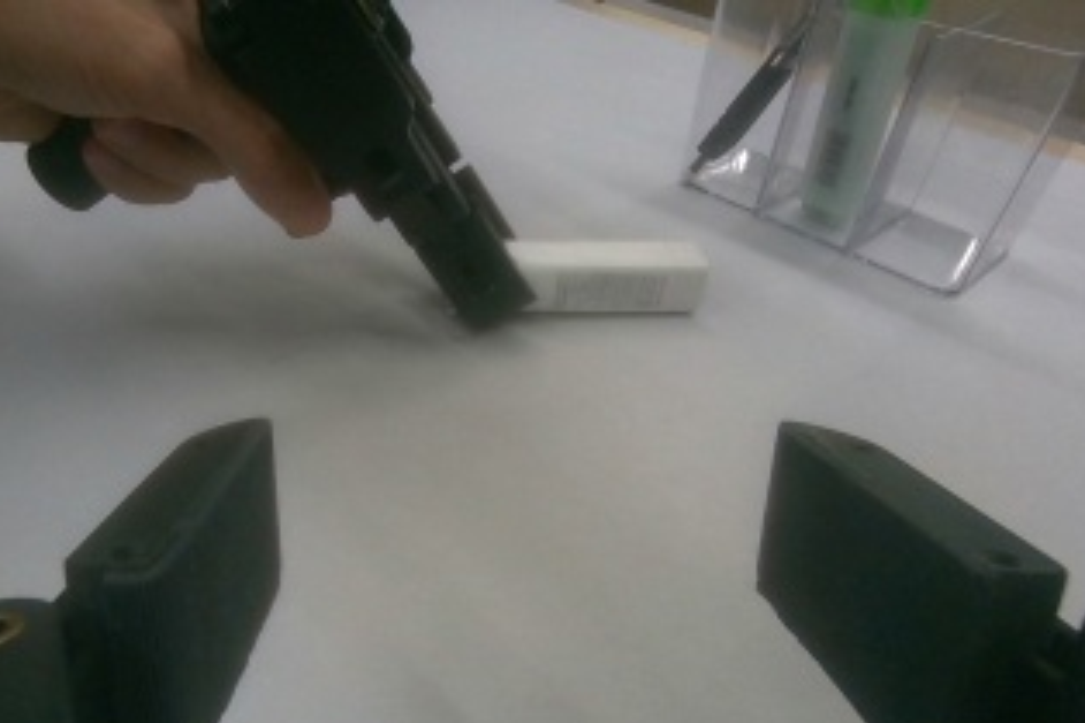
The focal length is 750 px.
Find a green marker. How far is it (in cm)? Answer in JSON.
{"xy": [862, 95], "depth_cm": 26.8}
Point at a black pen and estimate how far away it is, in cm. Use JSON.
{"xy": [772, 77], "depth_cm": 29.0}
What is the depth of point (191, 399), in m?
0.230
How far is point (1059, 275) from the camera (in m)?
0.293
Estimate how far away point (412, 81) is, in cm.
23.9
